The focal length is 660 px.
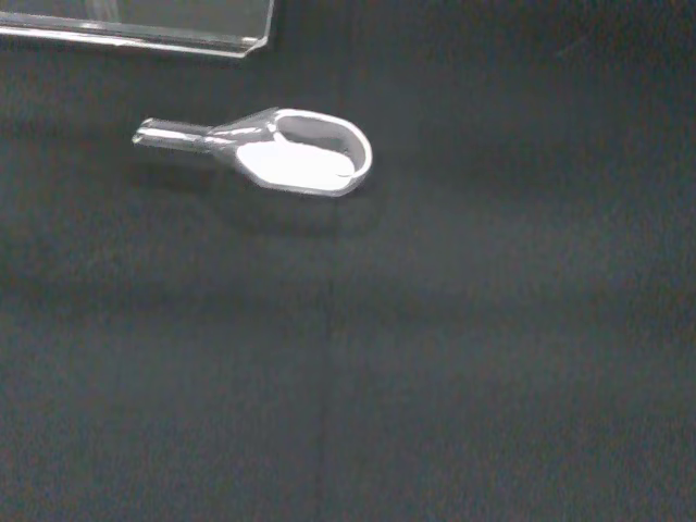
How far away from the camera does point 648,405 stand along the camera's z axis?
10.63 inches

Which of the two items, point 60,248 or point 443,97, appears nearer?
point 60,248

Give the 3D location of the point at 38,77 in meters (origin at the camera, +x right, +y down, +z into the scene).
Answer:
(-0.152, -0.090, 0.326)

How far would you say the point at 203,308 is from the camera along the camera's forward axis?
0.895ft

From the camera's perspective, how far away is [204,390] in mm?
256

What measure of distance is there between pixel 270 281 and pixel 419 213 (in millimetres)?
77

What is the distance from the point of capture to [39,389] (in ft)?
0.822

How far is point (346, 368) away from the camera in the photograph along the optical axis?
10.46 inches

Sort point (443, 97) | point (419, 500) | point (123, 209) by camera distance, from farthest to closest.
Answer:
point (443, 97), point (123, 209), point (419, 500)

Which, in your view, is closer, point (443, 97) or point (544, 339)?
point (544, 339)

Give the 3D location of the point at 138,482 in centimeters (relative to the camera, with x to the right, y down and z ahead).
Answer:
(-7.5, 7.8, 23.7)

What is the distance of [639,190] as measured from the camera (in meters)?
0.326

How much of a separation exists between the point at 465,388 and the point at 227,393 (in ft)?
0.308

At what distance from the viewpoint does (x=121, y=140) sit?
312 mm

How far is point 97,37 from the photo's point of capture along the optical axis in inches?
13.44

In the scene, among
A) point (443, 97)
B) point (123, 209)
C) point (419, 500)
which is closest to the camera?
point (419, 500)

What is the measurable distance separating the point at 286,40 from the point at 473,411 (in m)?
0.217

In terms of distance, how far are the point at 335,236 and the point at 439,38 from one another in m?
0.144

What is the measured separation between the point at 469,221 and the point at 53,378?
18.6cm

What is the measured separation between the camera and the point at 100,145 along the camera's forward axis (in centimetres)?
30.9

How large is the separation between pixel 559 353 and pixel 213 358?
142 mm

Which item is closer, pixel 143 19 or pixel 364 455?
pixel 364 455

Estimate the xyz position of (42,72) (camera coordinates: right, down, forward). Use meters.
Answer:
(-0.151, -0.093, 0.328)
